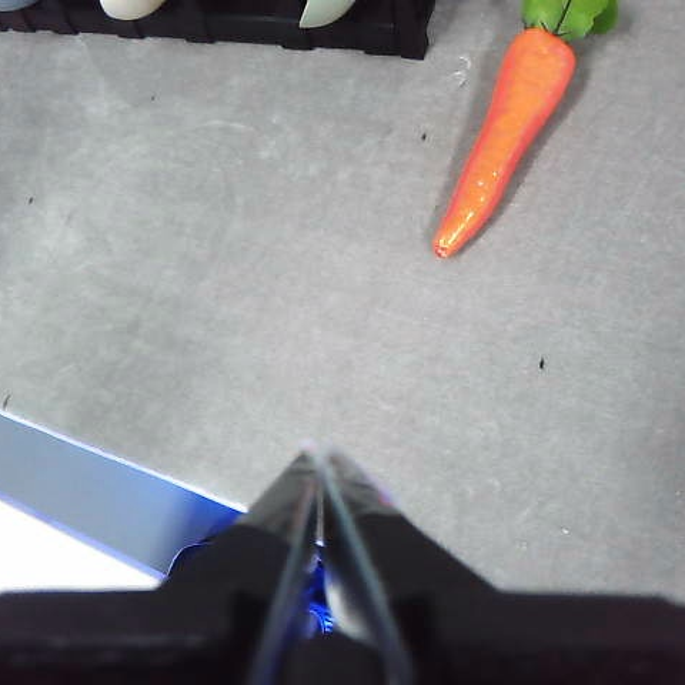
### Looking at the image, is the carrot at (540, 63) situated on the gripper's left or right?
right

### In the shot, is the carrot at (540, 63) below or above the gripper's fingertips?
above

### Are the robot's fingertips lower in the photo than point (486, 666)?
no

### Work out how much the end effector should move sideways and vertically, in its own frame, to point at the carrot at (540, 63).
4.8 in to the right, 3.4 in up

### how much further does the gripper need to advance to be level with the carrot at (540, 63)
~10.8 in

